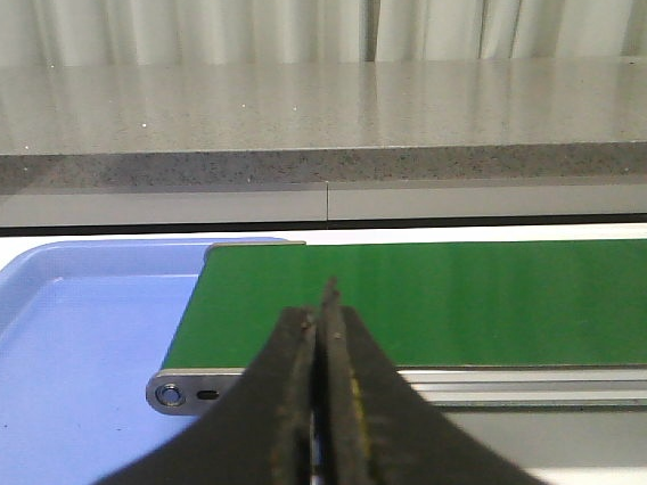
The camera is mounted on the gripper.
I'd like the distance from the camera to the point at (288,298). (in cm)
37
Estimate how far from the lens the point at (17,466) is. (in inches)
13
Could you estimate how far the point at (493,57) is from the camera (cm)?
113
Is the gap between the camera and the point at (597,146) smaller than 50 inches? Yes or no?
Yes
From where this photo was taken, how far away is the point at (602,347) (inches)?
13
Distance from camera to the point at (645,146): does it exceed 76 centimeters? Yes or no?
No
